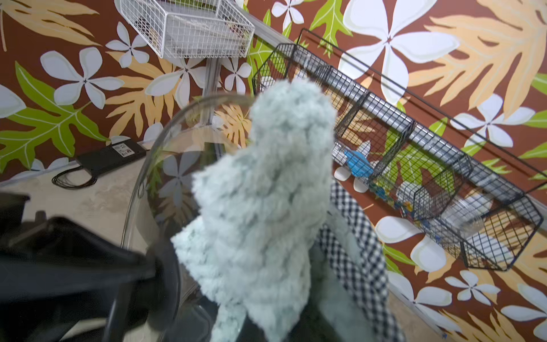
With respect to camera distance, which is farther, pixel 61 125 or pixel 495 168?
pixel 61 125

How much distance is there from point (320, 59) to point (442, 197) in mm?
406

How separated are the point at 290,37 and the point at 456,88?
397 millimetres

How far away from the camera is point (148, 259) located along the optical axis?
141mm

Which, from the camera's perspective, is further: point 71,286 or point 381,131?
point 381,131

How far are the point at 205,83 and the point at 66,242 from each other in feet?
2.360

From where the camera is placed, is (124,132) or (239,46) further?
(124,132)

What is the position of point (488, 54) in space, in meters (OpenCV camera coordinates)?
(0.385, -0.191, 0.339)

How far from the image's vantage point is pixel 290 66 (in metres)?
0.554

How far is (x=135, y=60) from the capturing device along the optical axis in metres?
0.510

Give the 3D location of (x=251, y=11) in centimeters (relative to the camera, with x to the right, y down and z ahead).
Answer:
(-6.2, -43.6, 56.3)

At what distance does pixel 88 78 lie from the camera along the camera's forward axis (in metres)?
0.455

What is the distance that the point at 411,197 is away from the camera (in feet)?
1.614

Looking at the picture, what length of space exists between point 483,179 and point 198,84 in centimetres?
84.0

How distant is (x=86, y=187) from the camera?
47.0 centimetres

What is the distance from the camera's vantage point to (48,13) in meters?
0.352

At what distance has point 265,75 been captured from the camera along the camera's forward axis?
0.614 metres
